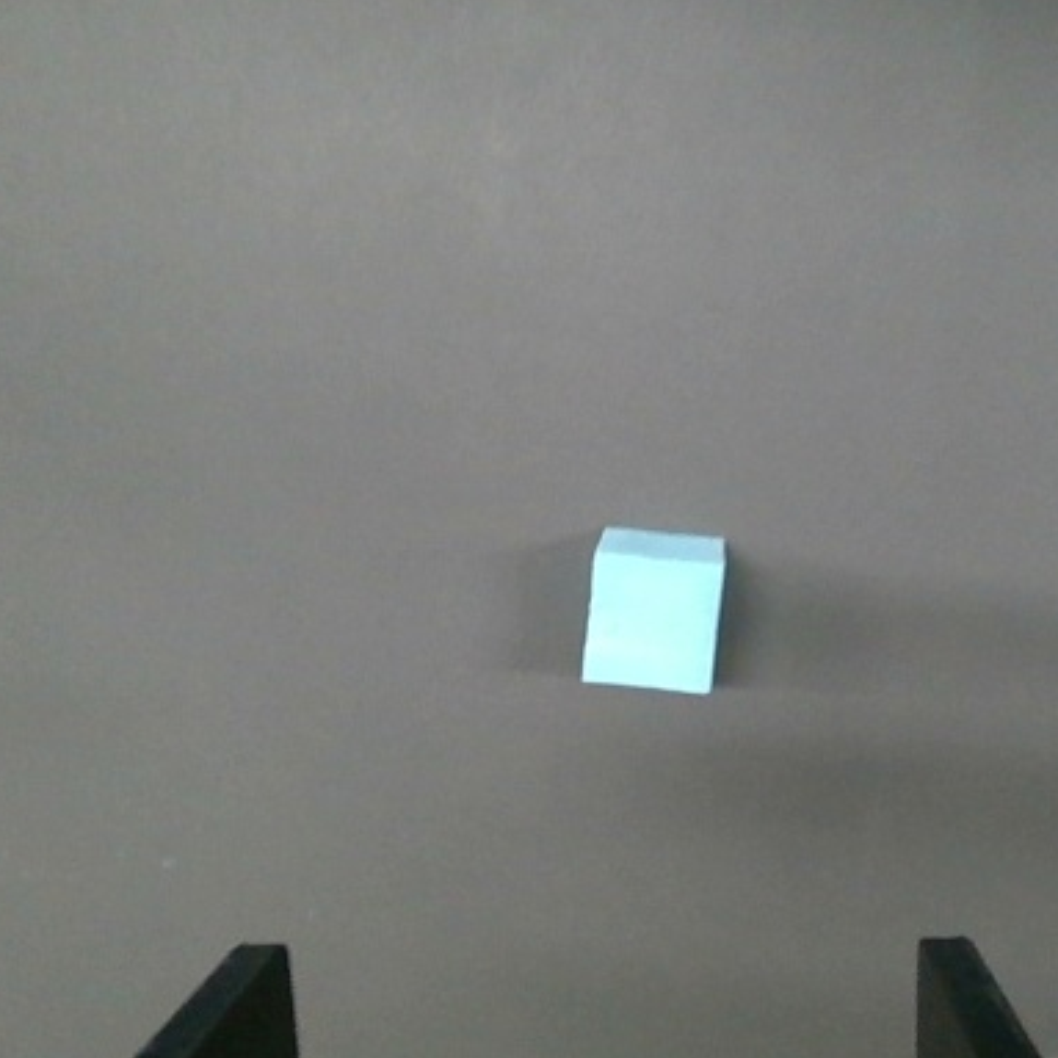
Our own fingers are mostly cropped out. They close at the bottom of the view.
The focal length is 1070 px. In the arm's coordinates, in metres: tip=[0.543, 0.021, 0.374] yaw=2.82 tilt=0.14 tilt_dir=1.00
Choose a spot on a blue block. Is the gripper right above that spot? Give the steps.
Blue block: pixel (658, 581)
Spot straight below the gripper: (677, 591)
Error right in the image ~ -0.008 m
Error up in the image ~ 0.005 m
Image right, in the arm's axes = (cos(yaw), sin(yaw)) = (cos(2.82), sin(2.82)) = (-0.949, 0.316)
Image up, in the arm's axes = (-sin(yaw), cos(yaw)) = (-0.316, -0.949)
Move = error right * image right + error up * image up = -0.008 * (-0.949, 0.316) + 0.005 * (-0.316, -0.949) = (0.006, -0.007) m
New position = tip + move = (0.543, 0.021) + (0.006, -0.007) = (0.549, 0.014) m
Length of the move = sqrt(0.006**2 + (-0.007)**2) = 0.009 m
Lined up (within 0.02 m)? 0.009 < 0.02, so yes
